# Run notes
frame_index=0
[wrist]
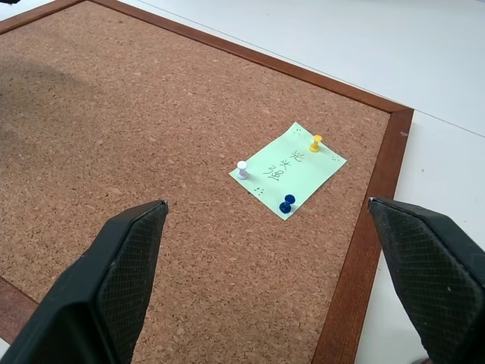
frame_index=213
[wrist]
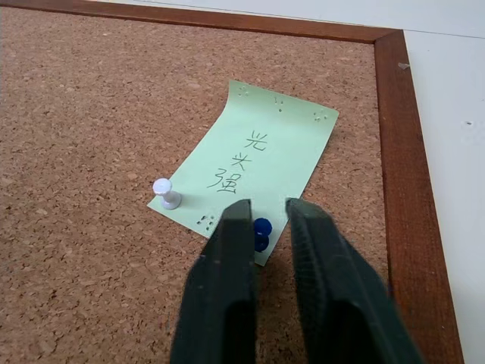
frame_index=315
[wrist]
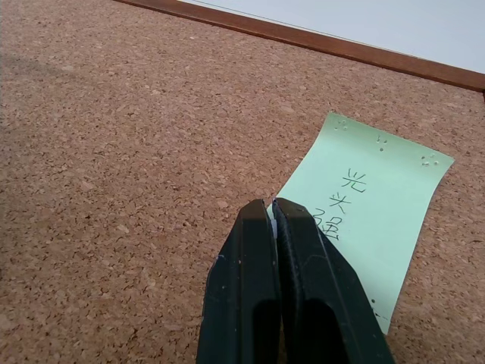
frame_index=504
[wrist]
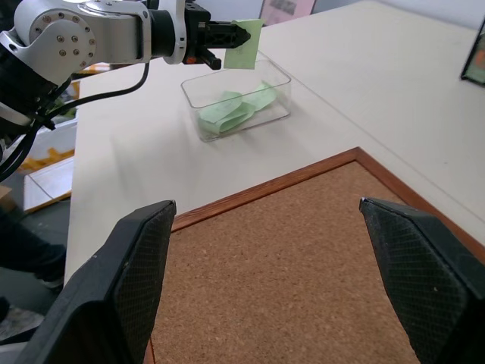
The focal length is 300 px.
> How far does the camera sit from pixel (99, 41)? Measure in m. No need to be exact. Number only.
0.29
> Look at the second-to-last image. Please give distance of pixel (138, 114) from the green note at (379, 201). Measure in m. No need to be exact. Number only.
0.11
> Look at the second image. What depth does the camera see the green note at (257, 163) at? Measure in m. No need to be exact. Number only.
0.13
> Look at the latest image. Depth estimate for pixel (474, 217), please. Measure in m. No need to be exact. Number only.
0.27
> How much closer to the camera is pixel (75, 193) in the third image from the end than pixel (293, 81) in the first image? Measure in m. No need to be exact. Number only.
0.16
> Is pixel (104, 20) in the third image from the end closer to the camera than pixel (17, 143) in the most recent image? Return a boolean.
True
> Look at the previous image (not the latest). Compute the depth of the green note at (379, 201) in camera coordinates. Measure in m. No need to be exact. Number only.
0.11
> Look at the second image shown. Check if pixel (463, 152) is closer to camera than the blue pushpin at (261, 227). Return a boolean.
False
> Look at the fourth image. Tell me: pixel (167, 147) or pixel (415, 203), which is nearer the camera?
pixel (415, 203)
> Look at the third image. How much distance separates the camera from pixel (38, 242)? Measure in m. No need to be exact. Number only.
0.10
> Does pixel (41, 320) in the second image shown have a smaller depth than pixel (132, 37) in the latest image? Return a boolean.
True
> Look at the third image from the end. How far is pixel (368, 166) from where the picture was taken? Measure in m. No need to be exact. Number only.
0.13
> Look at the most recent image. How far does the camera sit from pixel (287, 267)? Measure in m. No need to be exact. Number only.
0.25
